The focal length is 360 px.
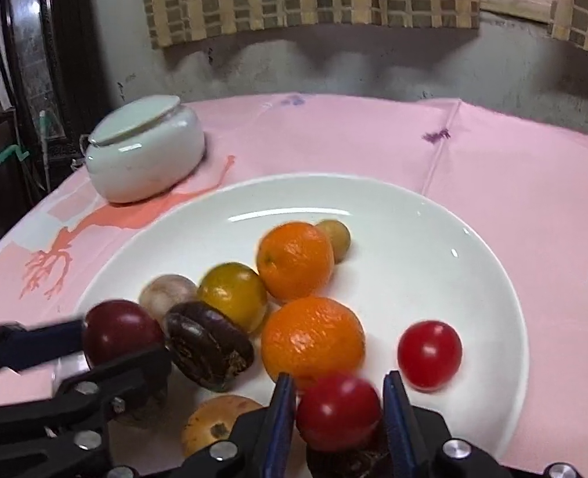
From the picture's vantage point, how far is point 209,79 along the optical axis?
1059 mm

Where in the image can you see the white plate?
(462, 286)

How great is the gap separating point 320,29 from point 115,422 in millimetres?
949

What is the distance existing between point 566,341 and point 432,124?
0.284m

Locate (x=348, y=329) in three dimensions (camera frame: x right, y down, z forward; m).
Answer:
(0.022, 0.037, 0.142)

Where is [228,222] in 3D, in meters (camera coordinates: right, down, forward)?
(-0.049, -0.013, 0.265)

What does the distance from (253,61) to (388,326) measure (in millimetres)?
987

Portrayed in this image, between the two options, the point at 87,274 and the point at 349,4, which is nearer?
the point at 87,274

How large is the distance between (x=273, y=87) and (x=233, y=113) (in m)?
0.571

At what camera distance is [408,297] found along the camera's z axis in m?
0.194

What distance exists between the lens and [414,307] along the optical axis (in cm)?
18.8

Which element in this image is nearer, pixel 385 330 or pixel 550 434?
pixel 550 434

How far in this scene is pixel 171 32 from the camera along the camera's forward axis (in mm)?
937

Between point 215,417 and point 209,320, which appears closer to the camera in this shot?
point 215,417

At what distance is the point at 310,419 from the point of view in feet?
0.329

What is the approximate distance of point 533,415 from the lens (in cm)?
12.8

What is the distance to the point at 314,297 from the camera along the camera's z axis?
153 mm

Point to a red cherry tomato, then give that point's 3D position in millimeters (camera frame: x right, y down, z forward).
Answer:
(339, 410), at (13, 50, 95)

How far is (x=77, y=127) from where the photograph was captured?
115.1cm
